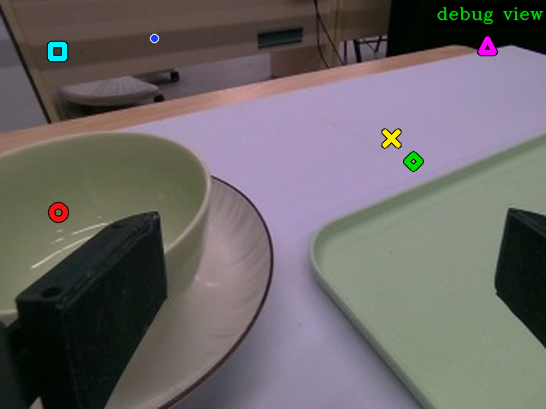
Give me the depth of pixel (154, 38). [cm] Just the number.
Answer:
126.9
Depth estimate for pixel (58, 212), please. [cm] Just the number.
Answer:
21.0
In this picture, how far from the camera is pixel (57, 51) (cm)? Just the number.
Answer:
116.4
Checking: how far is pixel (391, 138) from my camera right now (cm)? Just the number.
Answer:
35.3
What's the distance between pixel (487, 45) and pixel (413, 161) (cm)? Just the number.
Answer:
96.1
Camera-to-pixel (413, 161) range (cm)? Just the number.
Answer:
32.1
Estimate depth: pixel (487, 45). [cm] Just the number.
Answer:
103.0
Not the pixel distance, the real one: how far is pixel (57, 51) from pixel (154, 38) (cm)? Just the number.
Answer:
29.7
